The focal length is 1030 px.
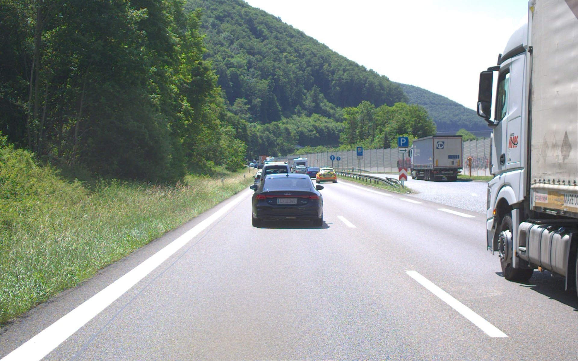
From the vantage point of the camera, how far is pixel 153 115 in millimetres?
47129

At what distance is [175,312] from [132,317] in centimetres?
54

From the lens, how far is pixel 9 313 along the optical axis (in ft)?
32.6

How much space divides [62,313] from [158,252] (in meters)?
7.88

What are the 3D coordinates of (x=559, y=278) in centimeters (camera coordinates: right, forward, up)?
(307, 1162, -113)

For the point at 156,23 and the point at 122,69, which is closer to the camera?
the point at 122,69

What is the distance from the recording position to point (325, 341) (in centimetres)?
915

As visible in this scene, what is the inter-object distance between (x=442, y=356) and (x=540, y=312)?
3148 mm

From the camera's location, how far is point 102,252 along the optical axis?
16517 mm

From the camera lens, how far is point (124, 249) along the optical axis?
57.8ft

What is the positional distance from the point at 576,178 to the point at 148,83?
38873 mm

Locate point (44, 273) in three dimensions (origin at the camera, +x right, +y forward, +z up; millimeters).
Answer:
(-3014, 12816, -1195)

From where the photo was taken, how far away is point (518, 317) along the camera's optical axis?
35.5ft

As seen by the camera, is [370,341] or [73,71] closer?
[370,341]

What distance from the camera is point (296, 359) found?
8.31 meters

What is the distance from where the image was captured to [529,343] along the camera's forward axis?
922 cm

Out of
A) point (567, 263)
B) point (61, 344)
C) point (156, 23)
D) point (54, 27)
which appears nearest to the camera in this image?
point (61, 344)

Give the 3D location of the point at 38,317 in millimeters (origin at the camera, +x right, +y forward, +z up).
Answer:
(-2559, 10606, -1435)

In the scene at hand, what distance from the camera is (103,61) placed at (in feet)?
156

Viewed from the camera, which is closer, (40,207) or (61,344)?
(61,344)

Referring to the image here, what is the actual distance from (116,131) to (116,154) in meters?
1.46

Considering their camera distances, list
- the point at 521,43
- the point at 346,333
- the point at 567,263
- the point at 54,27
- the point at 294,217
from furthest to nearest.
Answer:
the point at 54,27, the point at 294,217, the point at 521,43, the point at 567,263, the point at 346,333

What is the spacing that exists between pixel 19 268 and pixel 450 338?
18.2 feet
